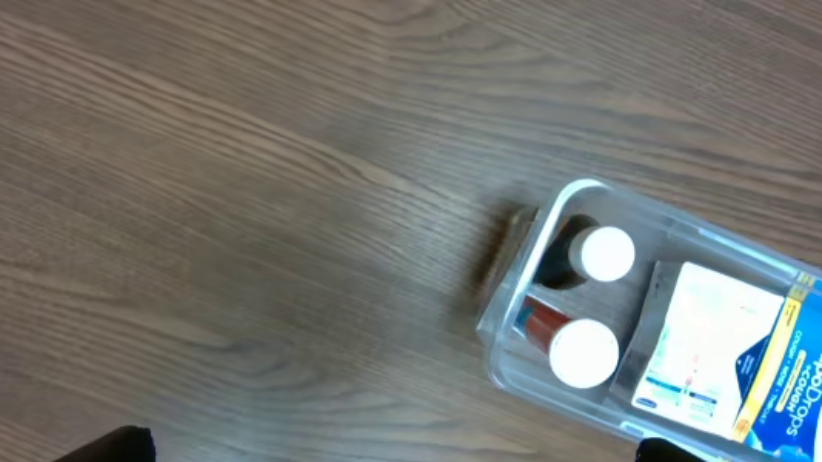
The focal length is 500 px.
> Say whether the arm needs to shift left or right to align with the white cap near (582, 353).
Right.
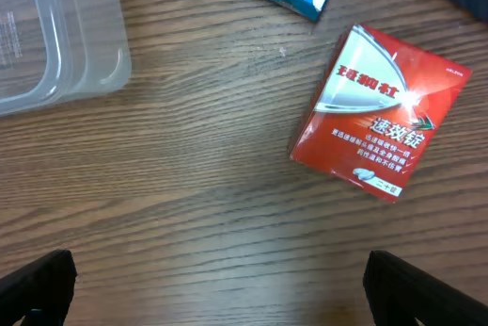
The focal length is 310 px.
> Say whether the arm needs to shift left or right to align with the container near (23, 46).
Left.
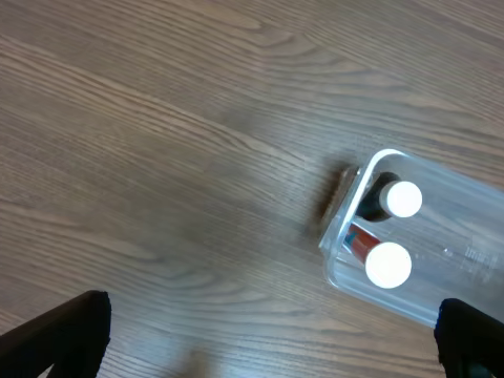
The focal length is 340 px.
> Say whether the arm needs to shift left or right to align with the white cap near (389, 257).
Right.
